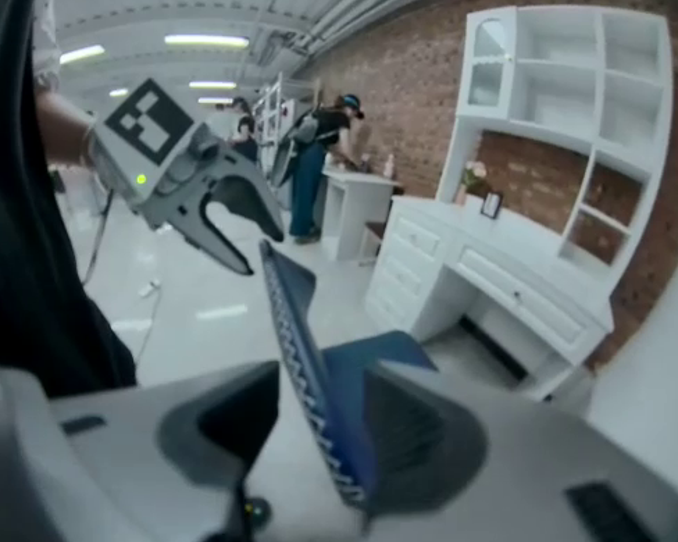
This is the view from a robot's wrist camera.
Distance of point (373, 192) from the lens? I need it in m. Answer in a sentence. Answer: The depth is 1.65 meters.
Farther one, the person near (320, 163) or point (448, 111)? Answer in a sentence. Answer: The person near (320, 163) is further.
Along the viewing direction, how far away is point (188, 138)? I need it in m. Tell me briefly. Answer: Depth: 0.12 meters.
